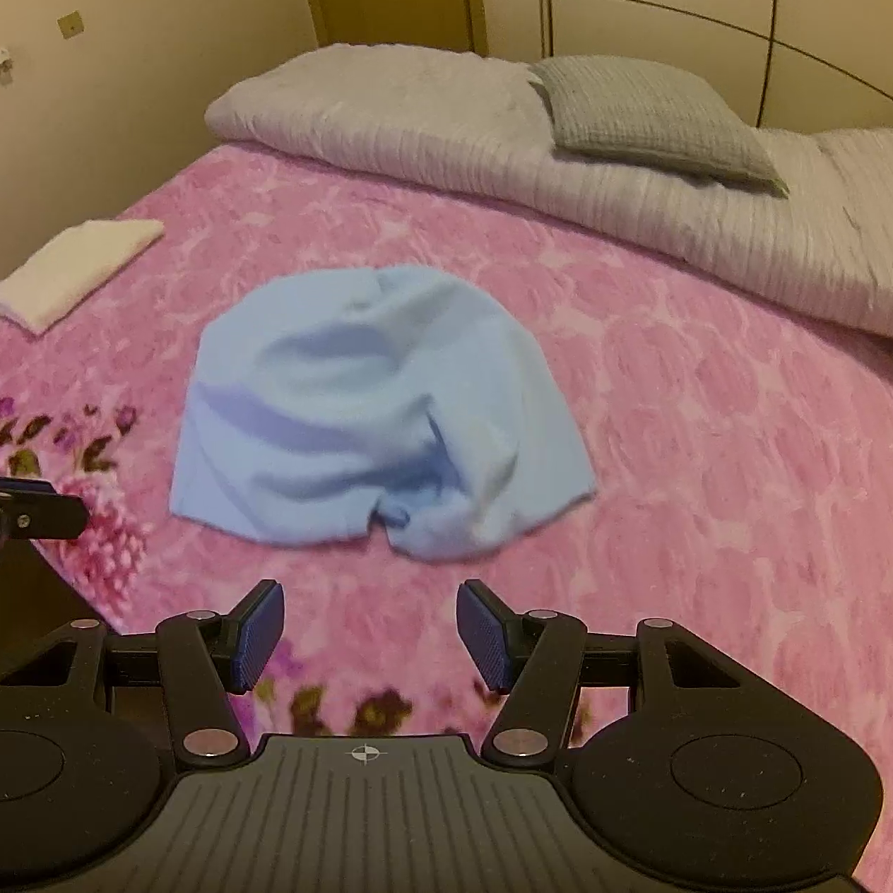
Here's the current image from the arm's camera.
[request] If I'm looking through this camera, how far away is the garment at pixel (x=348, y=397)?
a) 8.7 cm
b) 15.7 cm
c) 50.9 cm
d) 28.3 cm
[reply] c
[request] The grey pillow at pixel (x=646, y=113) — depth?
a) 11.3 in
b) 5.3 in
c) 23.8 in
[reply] c
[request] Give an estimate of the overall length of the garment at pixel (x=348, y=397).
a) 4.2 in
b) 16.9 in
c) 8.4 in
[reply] b
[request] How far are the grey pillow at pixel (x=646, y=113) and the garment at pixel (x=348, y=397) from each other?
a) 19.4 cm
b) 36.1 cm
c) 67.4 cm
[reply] c
